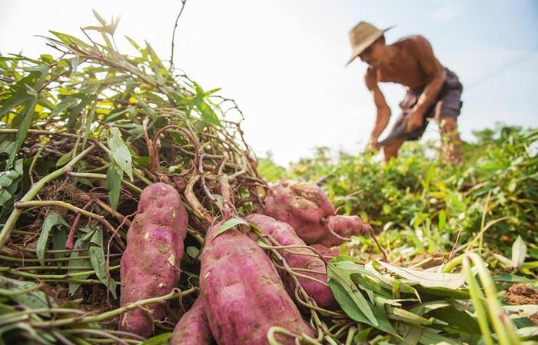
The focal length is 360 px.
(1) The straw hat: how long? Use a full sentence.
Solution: End to end, the straw hat spans about 0.33 m.
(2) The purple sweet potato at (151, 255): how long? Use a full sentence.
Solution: End to end, the purple sweet potato at (151, 255) spans about 0.21 m.
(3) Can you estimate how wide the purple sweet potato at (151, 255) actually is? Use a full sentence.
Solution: The estimated width of the purple sweet potato at (151, 255) is 0.08 m.
